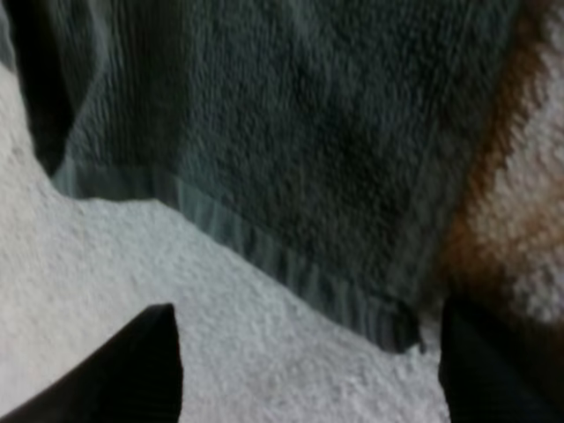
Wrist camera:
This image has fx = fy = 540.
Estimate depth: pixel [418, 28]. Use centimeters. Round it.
10

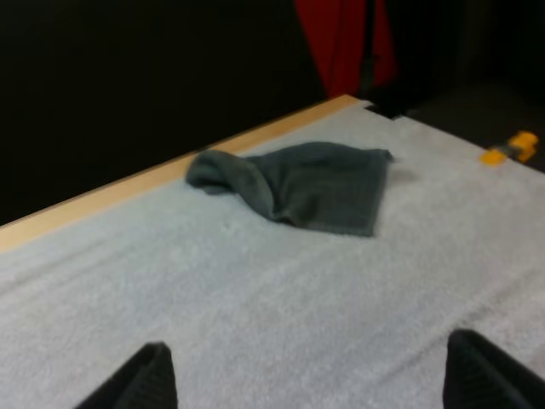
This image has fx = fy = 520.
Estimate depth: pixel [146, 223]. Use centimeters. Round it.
65

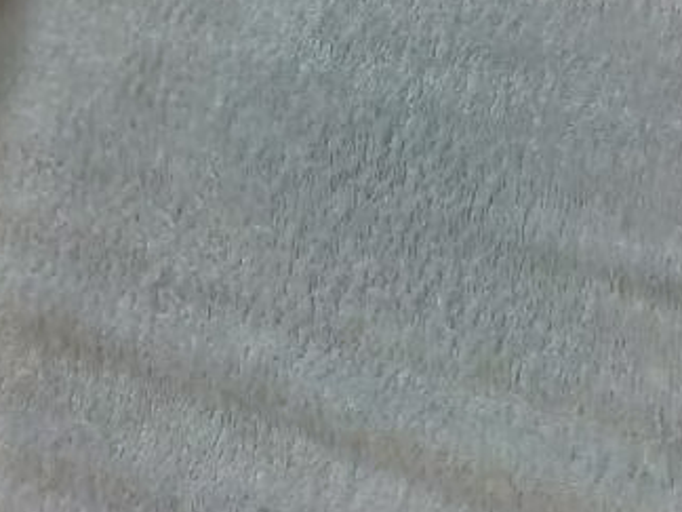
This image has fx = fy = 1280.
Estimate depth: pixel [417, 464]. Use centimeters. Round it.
39

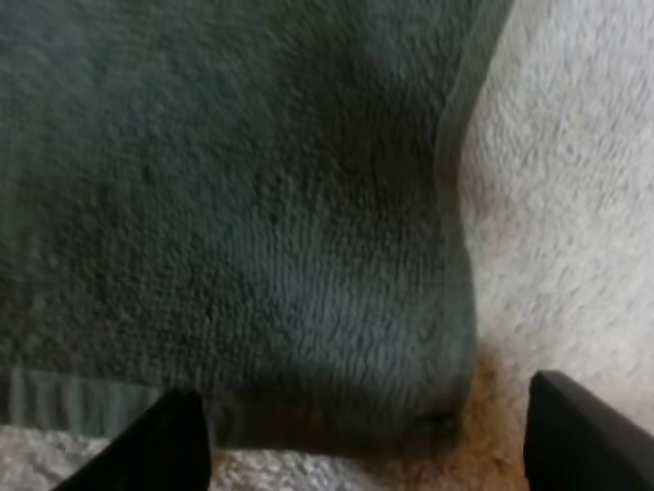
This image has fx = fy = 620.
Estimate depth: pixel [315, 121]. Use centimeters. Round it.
13

